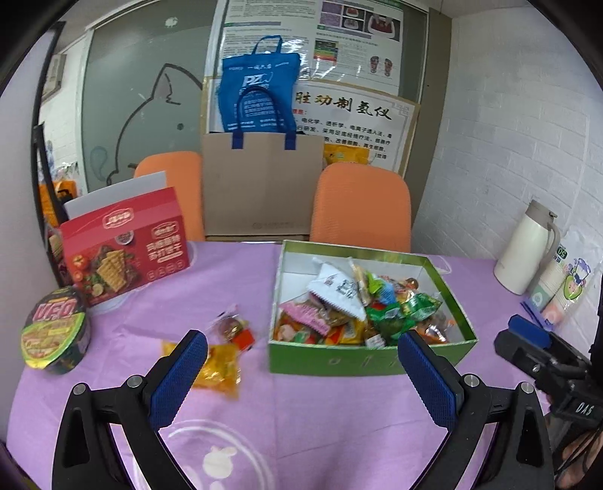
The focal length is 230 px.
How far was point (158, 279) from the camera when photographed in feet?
1.190

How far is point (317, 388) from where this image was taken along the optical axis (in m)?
0.249

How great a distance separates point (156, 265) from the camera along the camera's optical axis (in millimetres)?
350

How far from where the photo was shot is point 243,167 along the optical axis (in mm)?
710

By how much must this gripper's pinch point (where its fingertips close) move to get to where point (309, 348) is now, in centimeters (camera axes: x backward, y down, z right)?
(-9.3, 5.0, 0.8)

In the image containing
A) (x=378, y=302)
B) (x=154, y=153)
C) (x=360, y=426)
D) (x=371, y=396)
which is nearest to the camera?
(x=360, y=426)

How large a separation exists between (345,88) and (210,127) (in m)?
0.596

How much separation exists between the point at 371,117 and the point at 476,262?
0.731 meters

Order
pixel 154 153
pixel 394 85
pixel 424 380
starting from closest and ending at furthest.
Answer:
pixel 424 380
pixel 394 85
pixel 154 153

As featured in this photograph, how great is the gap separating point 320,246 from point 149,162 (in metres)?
0.797

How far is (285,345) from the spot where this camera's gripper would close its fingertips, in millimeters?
104

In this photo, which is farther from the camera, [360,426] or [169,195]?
[169,195]

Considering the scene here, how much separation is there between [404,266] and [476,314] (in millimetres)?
197

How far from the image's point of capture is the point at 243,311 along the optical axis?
336 millimetres

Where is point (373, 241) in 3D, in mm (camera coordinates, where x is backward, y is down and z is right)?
(-767, -78, 242)

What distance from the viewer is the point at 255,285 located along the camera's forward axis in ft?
1.267

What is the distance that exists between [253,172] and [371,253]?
52.4 centimetres

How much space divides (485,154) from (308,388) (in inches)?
37.24

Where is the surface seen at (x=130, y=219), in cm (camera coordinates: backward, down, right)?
(-29.3, -7.3, -27.5)

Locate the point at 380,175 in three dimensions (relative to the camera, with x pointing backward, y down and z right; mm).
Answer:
(-713, -300, 265)

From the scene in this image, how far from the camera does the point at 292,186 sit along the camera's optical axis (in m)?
0.775

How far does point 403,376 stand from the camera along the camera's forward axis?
0.266m

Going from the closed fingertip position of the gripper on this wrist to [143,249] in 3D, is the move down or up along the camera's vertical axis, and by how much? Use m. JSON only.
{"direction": "up", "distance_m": 0.060}

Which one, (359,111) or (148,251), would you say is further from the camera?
(359,111)

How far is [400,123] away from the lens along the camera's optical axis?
849mm

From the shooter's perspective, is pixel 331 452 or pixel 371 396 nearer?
pixel 331 452

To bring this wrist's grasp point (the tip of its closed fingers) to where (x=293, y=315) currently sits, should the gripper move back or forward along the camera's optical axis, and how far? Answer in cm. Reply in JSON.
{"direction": "forward", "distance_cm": 14.1}
